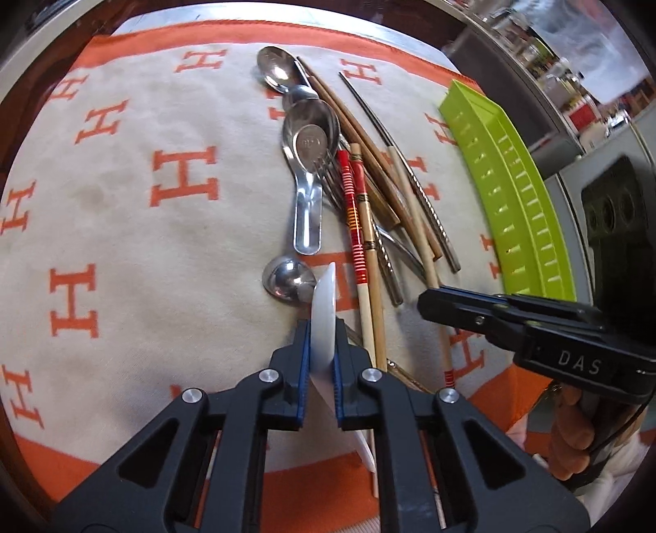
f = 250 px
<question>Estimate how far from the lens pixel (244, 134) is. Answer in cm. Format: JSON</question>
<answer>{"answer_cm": 15.7}</answer>
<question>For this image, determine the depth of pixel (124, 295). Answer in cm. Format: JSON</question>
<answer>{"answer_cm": 10.7}</answer>
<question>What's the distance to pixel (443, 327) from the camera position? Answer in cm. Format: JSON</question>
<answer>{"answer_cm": 16.0}</answer>
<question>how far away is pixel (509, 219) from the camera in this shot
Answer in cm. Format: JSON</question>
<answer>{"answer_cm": 18.7}</answer>
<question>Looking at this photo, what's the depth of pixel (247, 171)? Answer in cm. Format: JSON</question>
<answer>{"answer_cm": 15.0}</answer>
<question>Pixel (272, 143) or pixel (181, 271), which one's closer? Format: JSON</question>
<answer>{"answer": "pixel (181, 271)"}</answer>
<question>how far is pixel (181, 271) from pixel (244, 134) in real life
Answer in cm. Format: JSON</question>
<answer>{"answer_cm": 10.3}</answer>
